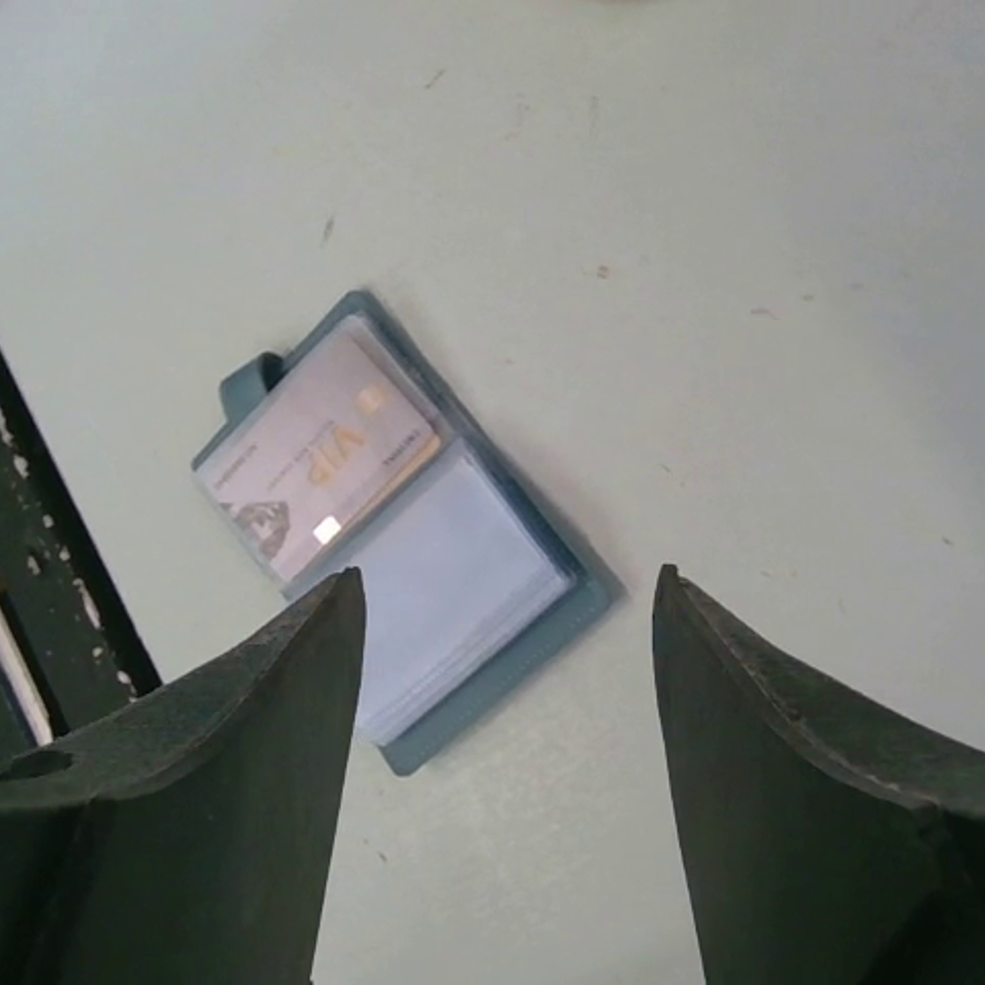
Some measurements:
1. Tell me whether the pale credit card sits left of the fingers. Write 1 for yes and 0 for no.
1
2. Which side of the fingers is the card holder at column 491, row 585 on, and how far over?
Left 0.6 cm
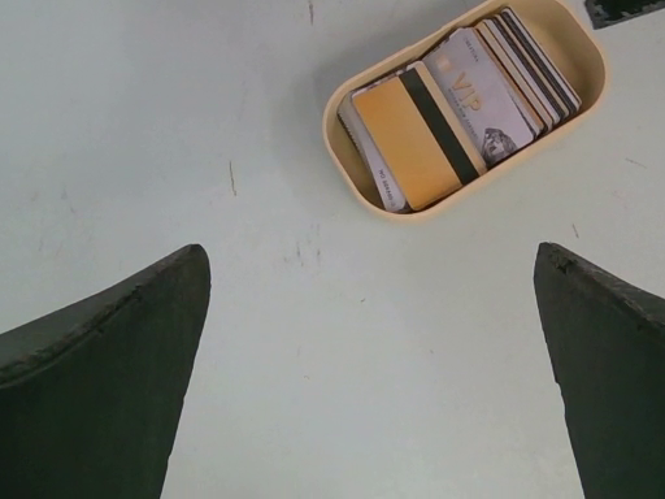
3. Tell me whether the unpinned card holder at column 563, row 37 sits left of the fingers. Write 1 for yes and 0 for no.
0
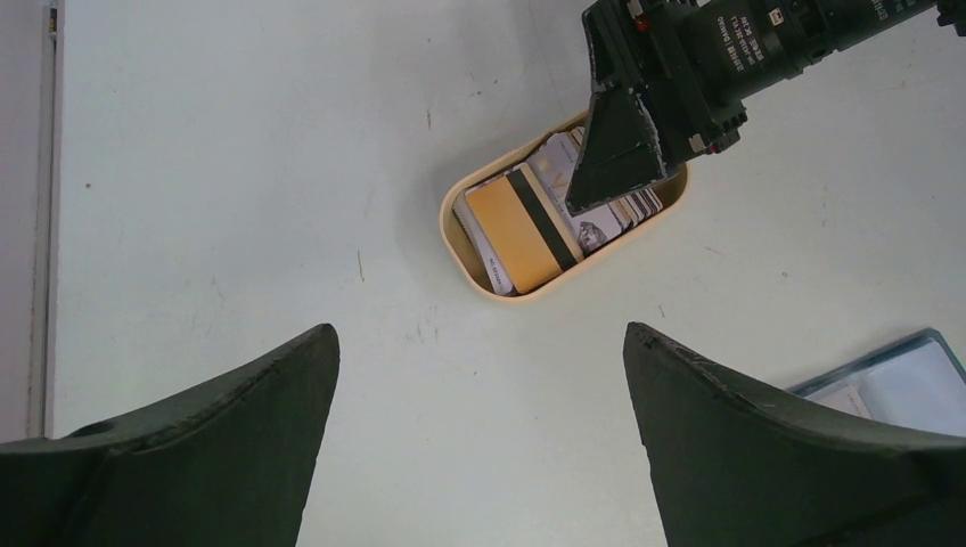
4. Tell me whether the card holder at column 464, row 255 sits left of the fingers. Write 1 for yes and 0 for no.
1
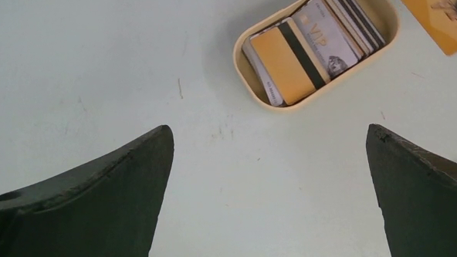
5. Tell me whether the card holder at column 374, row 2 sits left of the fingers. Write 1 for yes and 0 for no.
0
